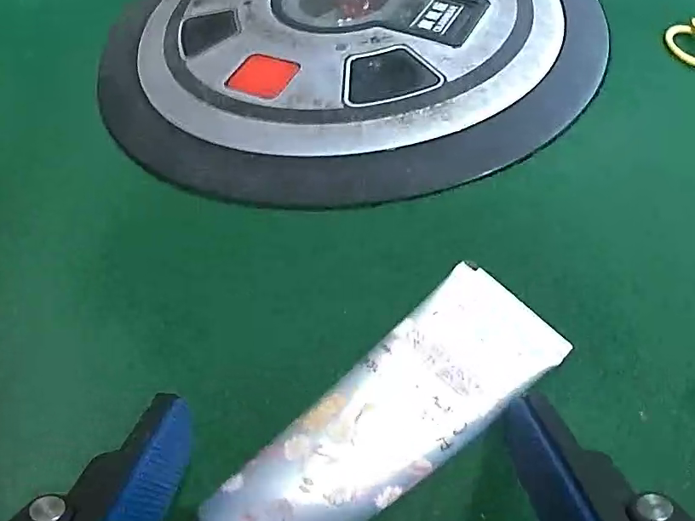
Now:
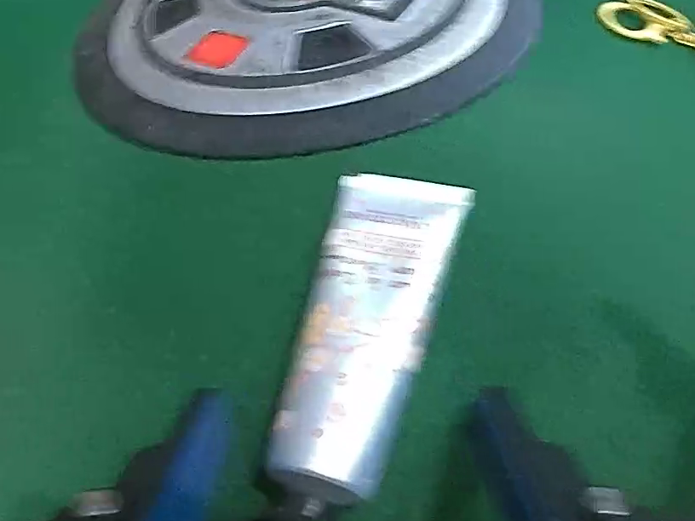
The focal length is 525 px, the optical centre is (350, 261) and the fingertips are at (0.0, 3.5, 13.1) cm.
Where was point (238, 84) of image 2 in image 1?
[291, 118]
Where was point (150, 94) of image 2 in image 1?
[192, 128]
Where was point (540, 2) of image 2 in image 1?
[604, 24]
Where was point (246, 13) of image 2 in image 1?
[290, 33]
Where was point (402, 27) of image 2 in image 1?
[465, 53]
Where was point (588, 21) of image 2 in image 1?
[654, 47]
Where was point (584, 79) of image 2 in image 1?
[655, 111]
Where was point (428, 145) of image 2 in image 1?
[509, 192]
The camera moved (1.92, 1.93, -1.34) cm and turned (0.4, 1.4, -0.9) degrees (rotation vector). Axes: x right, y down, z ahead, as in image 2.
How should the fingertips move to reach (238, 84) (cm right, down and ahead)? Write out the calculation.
Same point in image 1: (291, 118)
Lens distortion: too large to triangulate
Estimated depth ~ 19.2 cm
Right of the camera ~ -4.3 cm
Down from the camera ~ -6.9 cm
From the fingertips = (right, down, depth) - fingertips = (-4.3, -6.9, 19.2) - (0.0, 3.5, 13.1) = (-4.3, -10.4, 6.1) cm
Between the fingers? no
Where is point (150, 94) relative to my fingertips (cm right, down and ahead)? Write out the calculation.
Same point in image 1: (192, 128)
Lens distortion: too large to triangulate
Estimated depth ~ 19.6 cm
Right of the camera ~ -8.2 cm
Down from the camera ~ -6.8 cm
From the fingertips = (right, down, depth) - fingertips = (-8.2, -6.8, 19.6) - (0.0, 3.5, 13.1) = (-8.2, -10.3, 6.5) cm
Between the fingers? no
